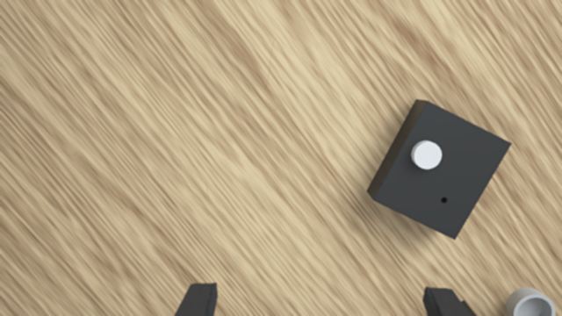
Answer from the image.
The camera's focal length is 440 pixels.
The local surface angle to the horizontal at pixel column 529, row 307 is 0 deg.
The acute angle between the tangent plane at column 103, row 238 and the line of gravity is 90 deg.
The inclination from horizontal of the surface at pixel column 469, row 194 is 0 deg.
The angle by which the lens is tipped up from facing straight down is 10 deg.
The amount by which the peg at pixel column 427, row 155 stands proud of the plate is 7 mm.
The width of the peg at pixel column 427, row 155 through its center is 19 mm.
